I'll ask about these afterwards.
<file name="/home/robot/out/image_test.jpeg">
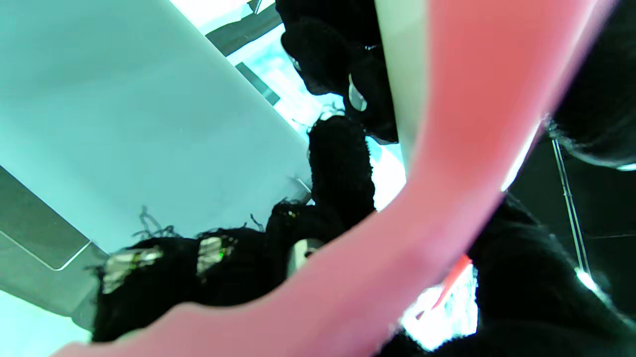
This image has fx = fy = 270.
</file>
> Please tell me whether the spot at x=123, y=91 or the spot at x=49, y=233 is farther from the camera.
the spot at x=49, y=233
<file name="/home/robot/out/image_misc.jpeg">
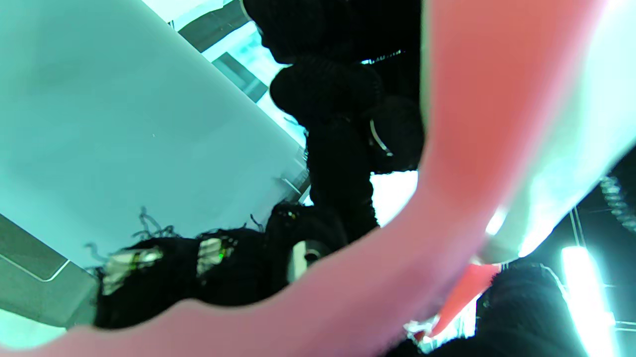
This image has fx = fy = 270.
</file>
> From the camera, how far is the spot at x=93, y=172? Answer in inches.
6.3 in
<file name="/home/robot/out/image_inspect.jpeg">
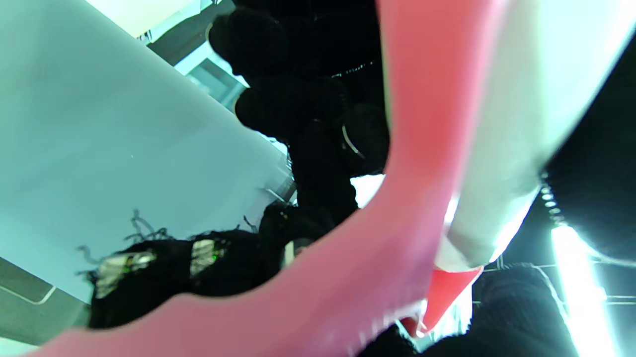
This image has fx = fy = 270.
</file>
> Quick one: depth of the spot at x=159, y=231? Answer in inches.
7.0 in
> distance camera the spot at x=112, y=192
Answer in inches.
6.6 in
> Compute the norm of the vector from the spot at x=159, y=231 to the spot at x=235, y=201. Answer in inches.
2.1 in
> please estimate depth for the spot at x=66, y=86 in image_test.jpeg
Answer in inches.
6.2 in
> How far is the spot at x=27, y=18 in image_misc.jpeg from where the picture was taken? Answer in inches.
5.7 in
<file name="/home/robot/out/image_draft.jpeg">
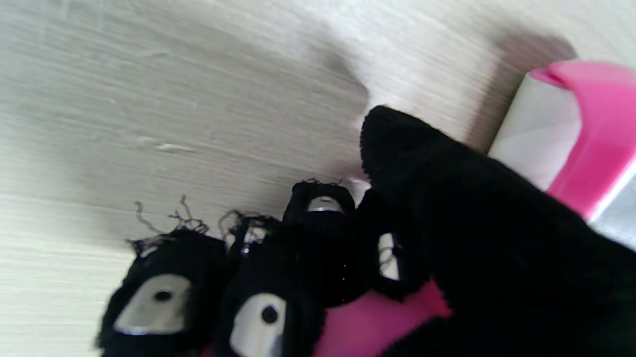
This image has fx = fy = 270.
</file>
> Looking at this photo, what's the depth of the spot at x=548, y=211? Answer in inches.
2.1 in
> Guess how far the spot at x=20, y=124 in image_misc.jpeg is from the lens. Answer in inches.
5.6 in
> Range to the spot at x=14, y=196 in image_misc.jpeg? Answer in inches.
5.8 in
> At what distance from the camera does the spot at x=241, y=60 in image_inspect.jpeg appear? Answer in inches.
3.3 in
